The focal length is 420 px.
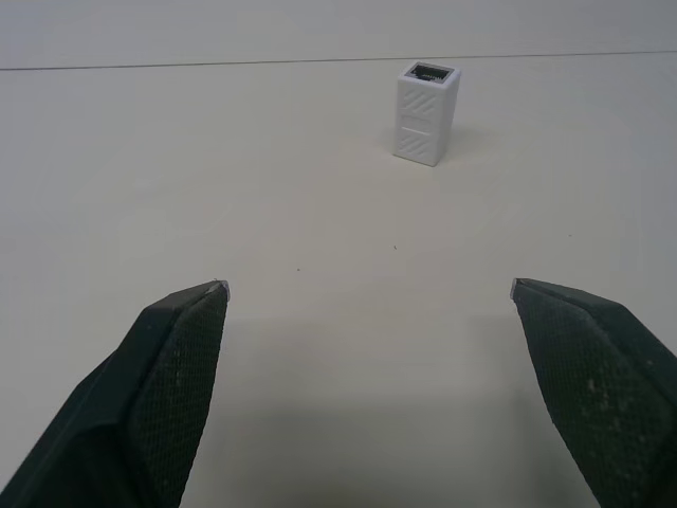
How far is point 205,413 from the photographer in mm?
83

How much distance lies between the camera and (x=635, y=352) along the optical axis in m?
0.063

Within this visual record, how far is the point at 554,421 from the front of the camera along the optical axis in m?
0.080

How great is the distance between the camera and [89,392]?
0.060 meters

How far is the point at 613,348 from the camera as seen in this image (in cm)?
6.5

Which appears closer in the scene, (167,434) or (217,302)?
(167,434)

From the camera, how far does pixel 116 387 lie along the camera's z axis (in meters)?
0.060

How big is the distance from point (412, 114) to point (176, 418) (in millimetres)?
141

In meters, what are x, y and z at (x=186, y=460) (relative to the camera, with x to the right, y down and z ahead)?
(-0.026, 0.036, 0.073)

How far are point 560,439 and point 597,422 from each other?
1.09 inches

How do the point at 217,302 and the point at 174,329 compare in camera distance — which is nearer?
the point at 174,329

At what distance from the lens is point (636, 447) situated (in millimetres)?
61

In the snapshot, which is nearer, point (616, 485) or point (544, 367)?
point (616, 485)

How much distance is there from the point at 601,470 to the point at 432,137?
13.2cm

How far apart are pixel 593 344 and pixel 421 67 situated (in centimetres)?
13.3

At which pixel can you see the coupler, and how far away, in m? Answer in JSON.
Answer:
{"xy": [425, 112], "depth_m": 0.164}

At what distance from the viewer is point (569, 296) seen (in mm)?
78

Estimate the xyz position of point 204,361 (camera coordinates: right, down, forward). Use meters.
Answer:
(-0.026, 0.021, 0.083)
